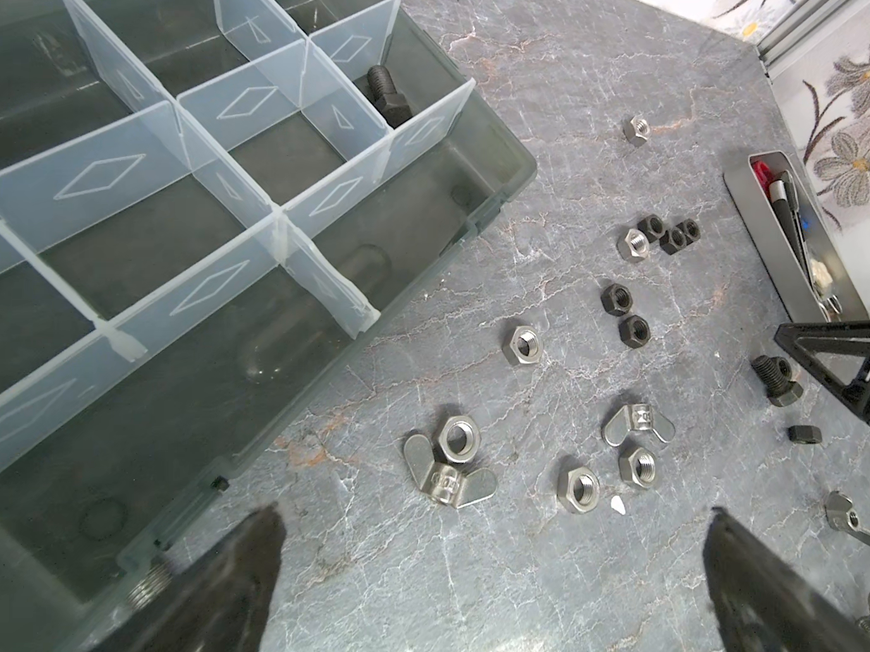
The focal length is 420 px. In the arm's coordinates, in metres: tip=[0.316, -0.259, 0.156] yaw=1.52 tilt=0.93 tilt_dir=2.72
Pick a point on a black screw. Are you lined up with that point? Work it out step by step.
Black screw: pixel (391, 102)
Where the gripper would land if lowered straight down: (359, 498)
Offset right in the image ≈ -0.008 m, ignoring height (the point only appears right of the landing spot because of the viewpoint)
Offset up in the image ≈ 0.222 m
Image right, in the arm's axes = (cos(yaw), sin(yaw)) = (cos(1.52), sin(1.52)) = (0.051, 0.999)
Image up, in the arm's axes = (-sin(yaw), cos(yaw)) = (-0.999, 0.051)
Move = offset right × image right + offset up × image up = -0.008 × (0.051, 0.999) + 0.222 × (-0.999, 0.051) = (-0.222, 0.003) m
Target = tip + move = (0.316, -0.259) + (-0.222, 0.003) = (0.094, -0.256) m
Length of the move = √((-0.222)² + 0.003²) = 0.222 m
Lined up (within 0.02 m)? 0.222 ≥ 0.02, so no
